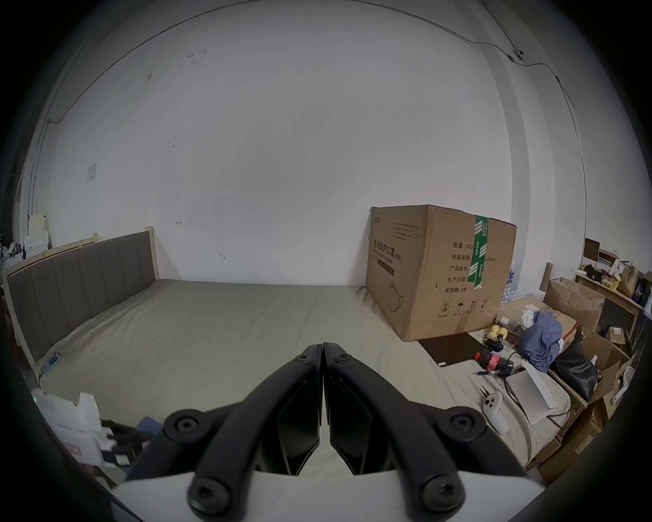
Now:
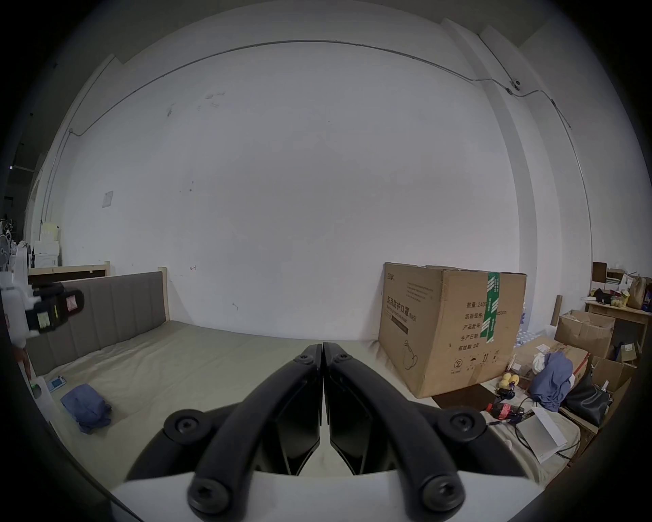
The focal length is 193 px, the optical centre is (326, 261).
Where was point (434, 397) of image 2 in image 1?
[421, 341]
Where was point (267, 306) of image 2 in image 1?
[253, 253]
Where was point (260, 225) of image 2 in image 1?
[244, 172]
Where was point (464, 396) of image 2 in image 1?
[452, 343]
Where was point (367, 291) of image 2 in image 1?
[354, 235]
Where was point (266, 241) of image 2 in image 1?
[251, 187]
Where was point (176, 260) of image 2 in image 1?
[162, 217]
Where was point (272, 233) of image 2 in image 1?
[256, 179]
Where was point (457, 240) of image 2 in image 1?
[447, 190]
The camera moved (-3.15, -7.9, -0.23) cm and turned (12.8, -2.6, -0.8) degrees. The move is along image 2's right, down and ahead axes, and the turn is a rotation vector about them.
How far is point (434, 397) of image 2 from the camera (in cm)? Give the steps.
Same point in image 1: (421, 341)
Lens distortion: too large to triangulate
Estimated depth ≈ 55.1 cm
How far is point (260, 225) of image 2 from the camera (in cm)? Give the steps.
Same point in image 1: (244, 172)
Lens distortion: too large to triangulate
Estimated depth ≈ 112.6 cm
